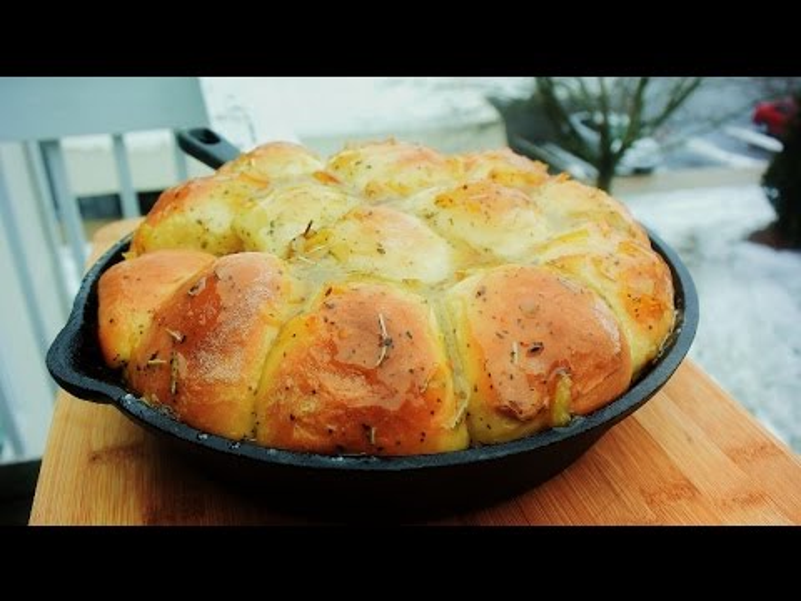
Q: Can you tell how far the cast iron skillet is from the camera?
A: Approximately 445mm.
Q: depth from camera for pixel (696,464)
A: It's 547mm away.
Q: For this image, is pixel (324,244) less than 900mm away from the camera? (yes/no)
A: yes
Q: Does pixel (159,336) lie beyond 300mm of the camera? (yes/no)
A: yes
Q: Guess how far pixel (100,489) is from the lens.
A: The depth is 524mm.
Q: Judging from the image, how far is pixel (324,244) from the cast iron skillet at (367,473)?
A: Just about 125mm.
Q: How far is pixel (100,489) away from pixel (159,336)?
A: Estimated: 84mm.
